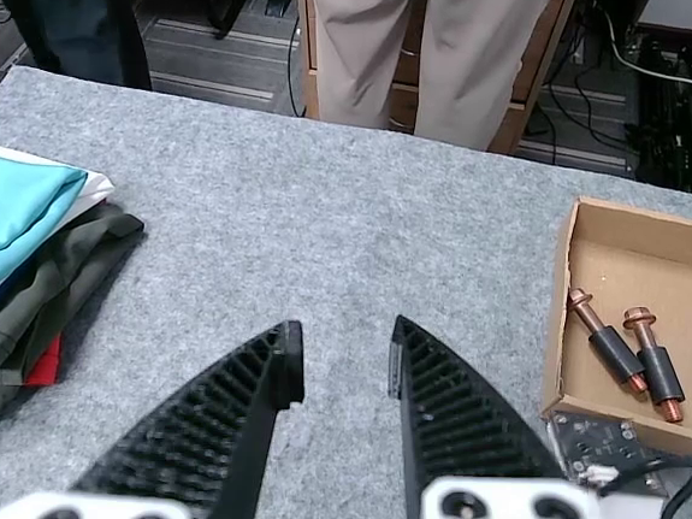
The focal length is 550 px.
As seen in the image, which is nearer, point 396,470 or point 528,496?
point 528,496

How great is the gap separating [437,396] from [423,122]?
0.715 metres

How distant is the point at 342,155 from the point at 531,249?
16.9 centimetres

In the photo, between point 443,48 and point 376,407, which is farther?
point 443,48

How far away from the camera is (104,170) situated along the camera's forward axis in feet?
1.545

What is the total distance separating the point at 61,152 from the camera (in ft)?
1.593

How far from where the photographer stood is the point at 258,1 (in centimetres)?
147.5

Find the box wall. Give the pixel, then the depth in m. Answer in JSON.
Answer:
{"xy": [561, 310], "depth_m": 0.349}

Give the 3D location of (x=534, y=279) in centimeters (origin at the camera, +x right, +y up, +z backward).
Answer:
(13.3, -1.4, -39.2)

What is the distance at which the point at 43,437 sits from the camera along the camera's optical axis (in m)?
0.356

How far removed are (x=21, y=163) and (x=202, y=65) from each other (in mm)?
1059

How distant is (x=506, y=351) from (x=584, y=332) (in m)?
0.052

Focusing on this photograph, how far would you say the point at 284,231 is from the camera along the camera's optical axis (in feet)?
1.397

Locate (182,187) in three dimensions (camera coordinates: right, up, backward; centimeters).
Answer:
(-13.8, 6.1, -45.5)

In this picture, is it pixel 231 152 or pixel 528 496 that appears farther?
pixel 231 152

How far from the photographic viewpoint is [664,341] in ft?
1.191

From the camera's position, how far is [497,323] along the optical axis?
1.237 feet

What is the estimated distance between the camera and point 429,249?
409mm
